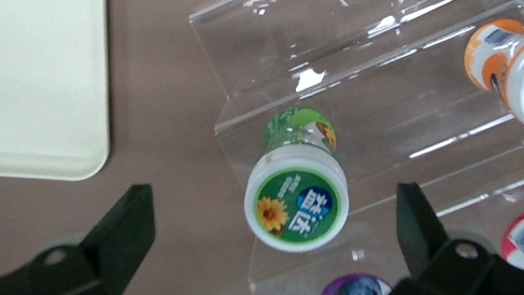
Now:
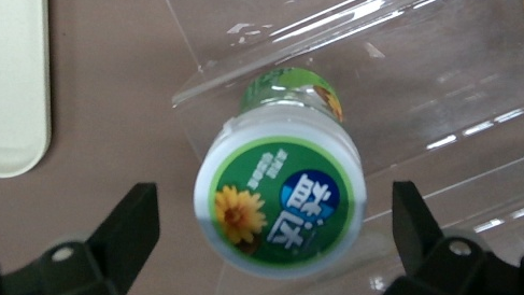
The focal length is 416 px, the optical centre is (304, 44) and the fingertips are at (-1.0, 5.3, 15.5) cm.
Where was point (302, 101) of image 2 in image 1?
[308, 140]
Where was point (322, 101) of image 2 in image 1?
[321, 136]
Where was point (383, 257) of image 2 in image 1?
[364, 238]
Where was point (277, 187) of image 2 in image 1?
[295, 197]
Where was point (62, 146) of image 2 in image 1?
[119, 155]
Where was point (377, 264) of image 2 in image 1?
[359, 242]
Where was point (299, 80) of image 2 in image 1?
[306, 119]
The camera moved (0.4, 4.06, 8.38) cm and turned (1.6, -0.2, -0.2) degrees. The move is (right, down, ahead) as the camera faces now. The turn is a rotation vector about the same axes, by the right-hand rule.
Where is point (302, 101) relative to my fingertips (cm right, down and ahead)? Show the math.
Same point in image 1: (308, 140)
Lens distortion: small
Corrected for the turn = (308, 140) rotated by (-1.6, 0.2, 0.2) degrees = (309, 152)
Disparity in y = 152 - 101 = 51 px
Pixels from centre = 152 - 44 = 108 px
Depth = (focal length * move down - pixels from centre * move ahead) / disparity = (416 * 4.06 - 108 * 8.38) / 51 = (1688.96 - 905.04) / 51 = 783.92 / 51 = 15.4 cm
Right of the camera = (x - centre x) * depth / focal length = (302 - 304) * 15.4 / 416 = -0.1 cm
Down from the camera = (y - centre y) * depth / focal length = (101 - 44) * 15.4 / 416 = 2.1 cm
From the fingertips = (right, down, depth) - fingertips = (-0.1, 2.1, 15.4) - (-1.0, 5.3, 15.5) = (0.9, -3.2, -0.1) cm
Between the fingers? no
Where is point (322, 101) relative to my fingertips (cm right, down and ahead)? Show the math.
Same point in image 1: (321, 136)
Lens distortion: small
Corrected for the turn = (321, 136) rotated by (-1.6, 0.2, 0.2) degrees = (322, 148)
Disparity in y = 148 - 101 = 47 px
Pixels from centre = 148 - 44 = 104 px
Depth = (focal length * move down - pixels from centre * move ahead) / disparity = (416 * 4.06 - 104 * 8.38) / 47 = (1688.96 - 871.52) / 47 = 817.44 / 47 = 17.4 cm
Right of the camera = (x - centre x) * depth / focal length = (322 - 304) * 17.4 / 416 = 0.8 cm
Down from the camera = (y - centre y) * depth / focal length = (101 - 44) * 17.4 / 416 = 2.4 cm
From the fingertips = (right, down, depth) - fingertips = (0.8, 2.4, 17.4) - (-1.0, 5.3, 15.5) = (1.8, -2.9, 1.9) cm
Between the fingers? no
